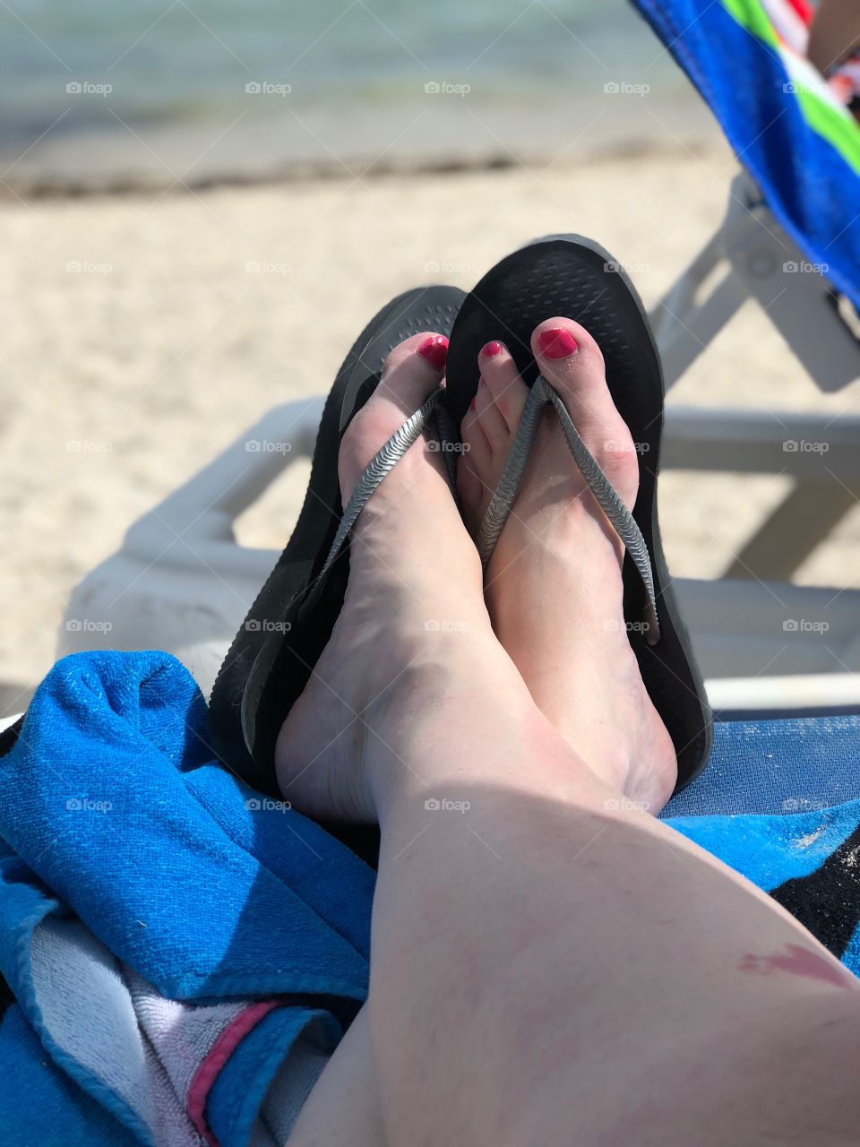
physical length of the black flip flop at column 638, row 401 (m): 0.240
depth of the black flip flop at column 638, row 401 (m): 0.714
